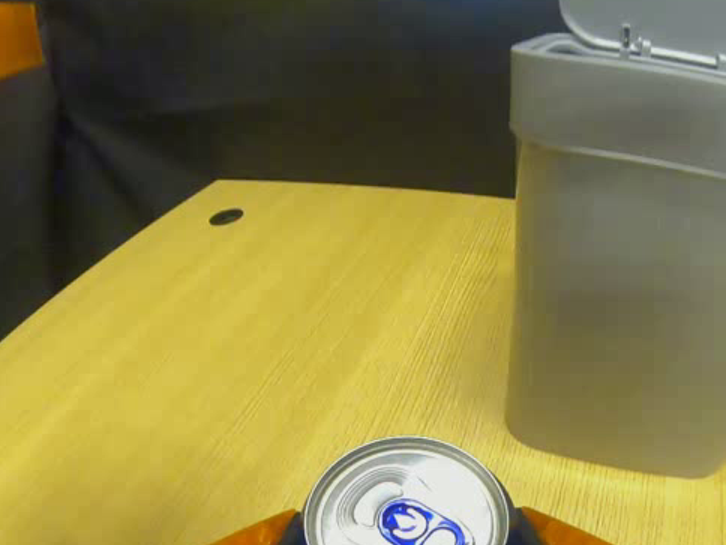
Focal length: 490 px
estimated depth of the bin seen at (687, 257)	17.2cm
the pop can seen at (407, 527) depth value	11.2cm
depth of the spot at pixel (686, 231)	16.5cm
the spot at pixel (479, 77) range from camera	52.8cm
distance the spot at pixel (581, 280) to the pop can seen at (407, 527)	15.5cm
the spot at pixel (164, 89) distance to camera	74.0cm
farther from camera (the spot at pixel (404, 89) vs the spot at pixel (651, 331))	The spot at pixel (404, 89)
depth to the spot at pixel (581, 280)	21.1cm
